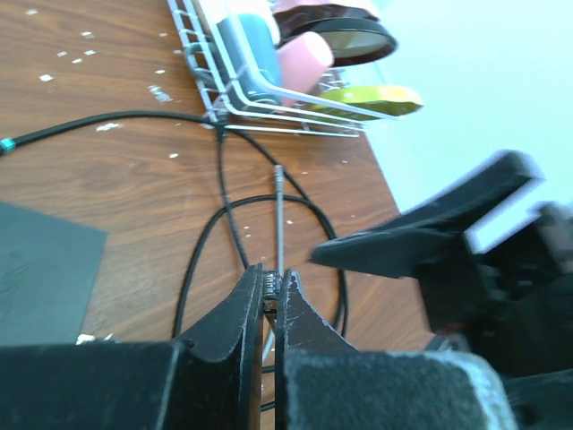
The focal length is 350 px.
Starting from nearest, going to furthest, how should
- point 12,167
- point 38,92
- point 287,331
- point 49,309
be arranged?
point 287,331 → point 49,309 → point 12,167 → point 38,92

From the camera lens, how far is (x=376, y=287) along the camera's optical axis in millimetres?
593

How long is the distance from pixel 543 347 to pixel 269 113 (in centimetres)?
39.3

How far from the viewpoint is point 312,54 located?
46.9cm

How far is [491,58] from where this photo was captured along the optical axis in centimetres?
67.8

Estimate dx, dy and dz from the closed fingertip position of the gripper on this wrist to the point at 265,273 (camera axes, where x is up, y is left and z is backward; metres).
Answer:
(0.003, 0.002, 0.015)

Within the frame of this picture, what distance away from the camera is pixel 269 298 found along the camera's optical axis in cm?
12.0

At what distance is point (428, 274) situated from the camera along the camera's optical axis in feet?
0.729

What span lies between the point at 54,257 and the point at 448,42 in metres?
0.793

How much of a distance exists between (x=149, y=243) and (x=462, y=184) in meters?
0.276

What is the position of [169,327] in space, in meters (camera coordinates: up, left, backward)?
(-0.100, 0.112, -0.318)

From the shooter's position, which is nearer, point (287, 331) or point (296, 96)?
point (287, 331)

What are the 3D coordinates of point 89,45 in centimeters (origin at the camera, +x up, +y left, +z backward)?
(18.5, 21.7, -36.9)

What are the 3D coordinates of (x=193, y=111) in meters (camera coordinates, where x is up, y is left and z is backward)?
(0.135, 0.125, -0.442)

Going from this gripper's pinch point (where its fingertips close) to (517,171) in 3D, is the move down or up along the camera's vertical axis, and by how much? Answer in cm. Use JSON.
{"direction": "up", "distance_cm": 4.7}

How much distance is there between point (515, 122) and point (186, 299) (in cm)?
68.2

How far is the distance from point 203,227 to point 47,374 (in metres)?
0.364

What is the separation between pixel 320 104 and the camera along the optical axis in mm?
476

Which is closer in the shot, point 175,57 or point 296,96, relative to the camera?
point 296,96

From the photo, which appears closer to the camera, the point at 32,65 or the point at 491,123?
the point at 32,65

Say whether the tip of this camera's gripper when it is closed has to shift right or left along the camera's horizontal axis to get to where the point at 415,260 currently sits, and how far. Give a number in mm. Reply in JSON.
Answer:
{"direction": "right", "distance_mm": 83}

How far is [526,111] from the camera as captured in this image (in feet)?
2.150

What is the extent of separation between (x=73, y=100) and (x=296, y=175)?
1.022ft

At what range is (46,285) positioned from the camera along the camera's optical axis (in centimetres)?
24.3

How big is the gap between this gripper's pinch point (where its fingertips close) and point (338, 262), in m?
0.072

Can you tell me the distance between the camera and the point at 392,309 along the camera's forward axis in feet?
1.988

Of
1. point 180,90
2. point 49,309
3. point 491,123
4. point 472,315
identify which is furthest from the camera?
point 491,123
